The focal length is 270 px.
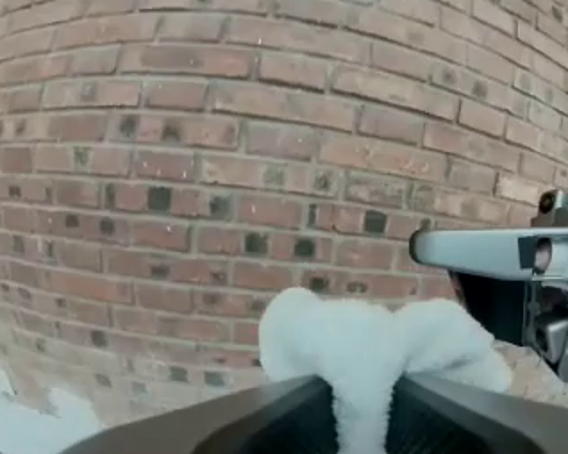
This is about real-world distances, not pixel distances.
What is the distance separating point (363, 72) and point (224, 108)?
24.0 cm

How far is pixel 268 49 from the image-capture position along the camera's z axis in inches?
16.44

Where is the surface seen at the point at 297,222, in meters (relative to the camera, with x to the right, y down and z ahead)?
(0.022, -0.008, 0.468)

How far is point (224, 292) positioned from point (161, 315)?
140 millimetres

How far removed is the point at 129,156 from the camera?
461 millimetres

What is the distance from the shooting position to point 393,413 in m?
0.08

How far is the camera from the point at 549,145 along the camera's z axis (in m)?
0.41

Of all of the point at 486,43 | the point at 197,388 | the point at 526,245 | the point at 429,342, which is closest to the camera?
the point at 429,342

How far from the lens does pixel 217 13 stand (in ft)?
1.34

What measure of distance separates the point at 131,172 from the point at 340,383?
49.9 centimetres

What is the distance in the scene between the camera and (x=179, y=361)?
1.740 feet

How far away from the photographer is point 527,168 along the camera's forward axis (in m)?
0.42

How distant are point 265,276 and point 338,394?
1.331 feet

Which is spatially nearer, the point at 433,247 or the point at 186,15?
the point at 433,247

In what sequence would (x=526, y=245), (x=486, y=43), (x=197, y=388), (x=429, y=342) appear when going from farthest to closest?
1. (x=197, y=388)
2. (x=486, y=43)
3. (x=526, y=245)
4. (x=429, y=342)

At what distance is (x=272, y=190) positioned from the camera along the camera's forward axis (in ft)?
1.51

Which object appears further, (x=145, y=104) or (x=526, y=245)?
(x=145, y=104)

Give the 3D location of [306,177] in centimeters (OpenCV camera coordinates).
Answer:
(3.6, -8.3, 45.4)

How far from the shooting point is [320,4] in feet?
1.30

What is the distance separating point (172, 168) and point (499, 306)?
0.49 metres

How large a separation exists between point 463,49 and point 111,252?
30.13 inches

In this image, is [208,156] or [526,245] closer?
[526,245]

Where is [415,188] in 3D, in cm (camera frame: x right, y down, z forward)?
(23.4, -7.3, 44.8)
